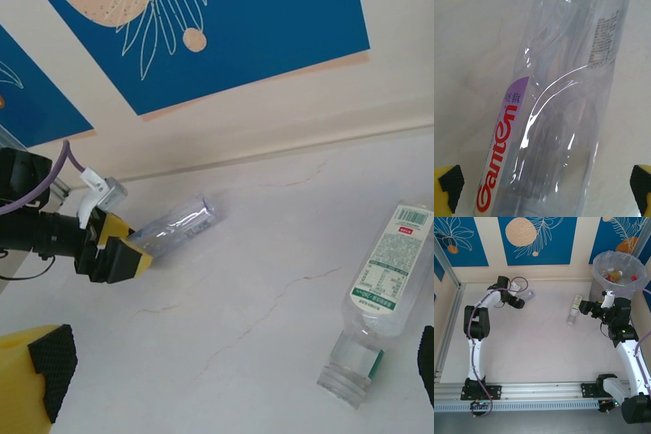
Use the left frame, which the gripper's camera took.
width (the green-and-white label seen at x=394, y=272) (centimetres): 3.9
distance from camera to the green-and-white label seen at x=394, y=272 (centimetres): 32.4
